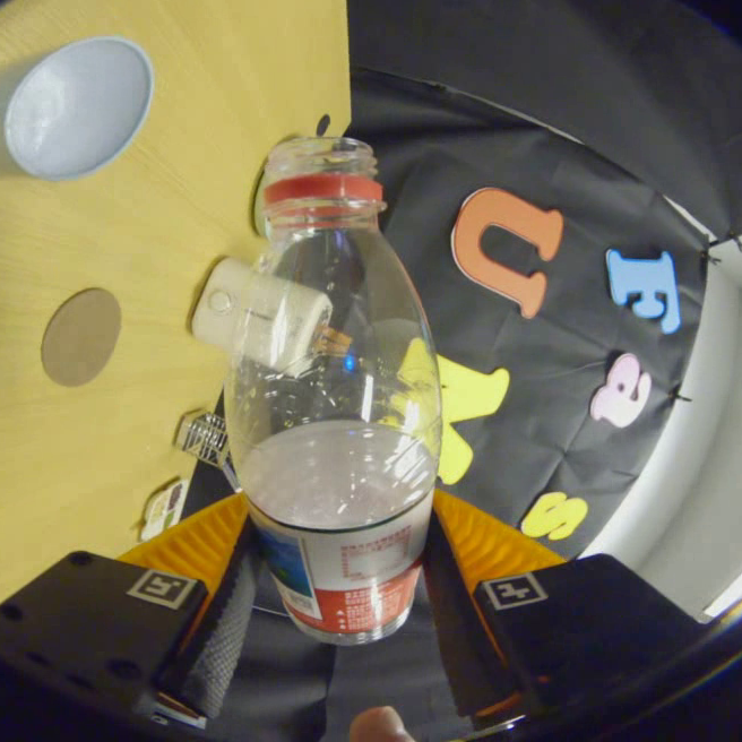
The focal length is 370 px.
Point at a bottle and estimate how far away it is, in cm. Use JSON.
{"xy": [334, 389], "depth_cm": 8.9}
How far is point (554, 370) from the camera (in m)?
0.889
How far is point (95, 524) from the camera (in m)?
0.367
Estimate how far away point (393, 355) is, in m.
0.092
